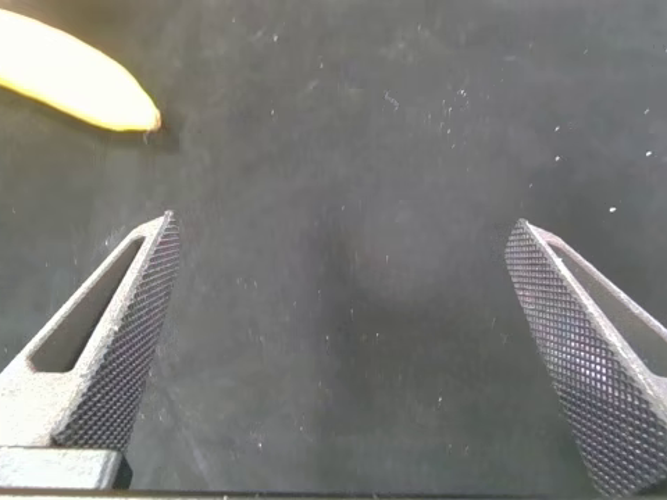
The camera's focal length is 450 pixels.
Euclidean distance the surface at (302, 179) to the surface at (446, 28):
5.3 inches
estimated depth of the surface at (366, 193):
8.8 inches
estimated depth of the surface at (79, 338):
3.4 inches
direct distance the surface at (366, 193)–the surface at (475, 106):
3.3 inches
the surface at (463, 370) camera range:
7.6 inches
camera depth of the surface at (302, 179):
8.8 inches
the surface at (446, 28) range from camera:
10.6 inches
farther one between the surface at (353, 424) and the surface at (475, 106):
the surface at (475, 106)
